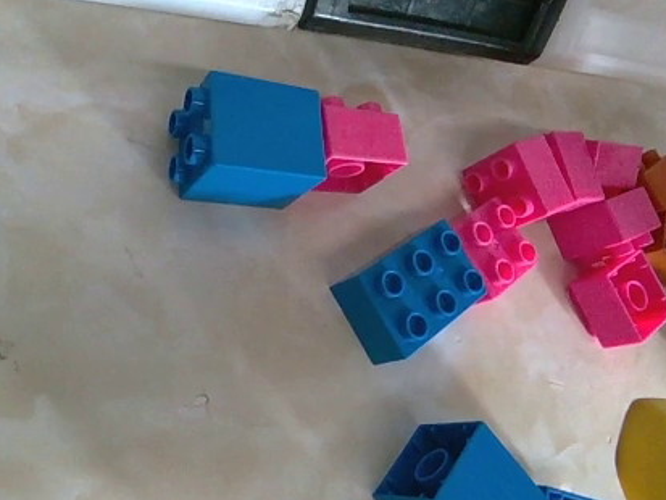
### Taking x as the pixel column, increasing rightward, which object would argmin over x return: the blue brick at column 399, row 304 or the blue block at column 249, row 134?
the blue block

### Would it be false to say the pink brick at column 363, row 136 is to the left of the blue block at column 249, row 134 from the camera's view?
yes

